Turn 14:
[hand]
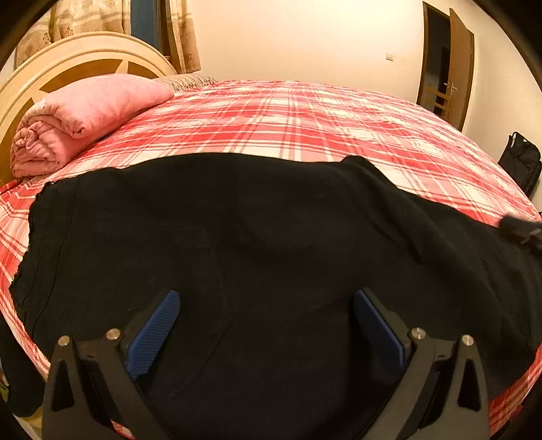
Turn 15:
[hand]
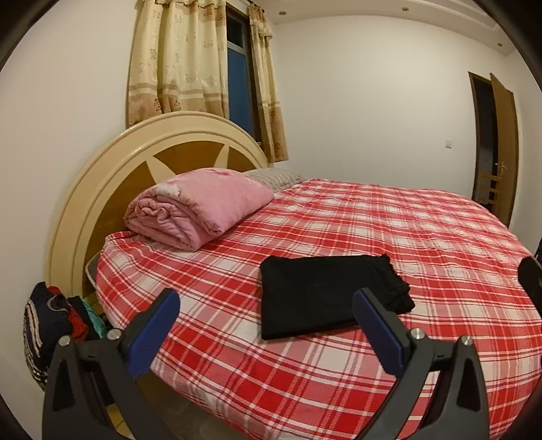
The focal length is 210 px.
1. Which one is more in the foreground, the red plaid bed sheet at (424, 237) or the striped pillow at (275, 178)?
The red plaid bed sheet is the nearer one.
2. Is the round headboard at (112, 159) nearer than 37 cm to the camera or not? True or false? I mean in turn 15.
False.
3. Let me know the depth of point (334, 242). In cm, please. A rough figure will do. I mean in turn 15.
Estimated at 64 cm.
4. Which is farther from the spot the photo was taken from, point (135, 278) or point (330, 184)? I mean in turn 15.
Point (330, 184) is the farther one.
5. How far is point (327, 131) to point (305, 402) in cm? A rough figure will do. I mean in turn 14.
It's about 36 cm.
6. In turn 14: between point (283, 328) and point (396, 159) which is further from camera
It would be point (396, 159).
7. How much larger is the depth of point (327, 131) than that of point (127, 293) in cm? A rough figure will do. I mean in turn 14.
Approximately 22 cm.
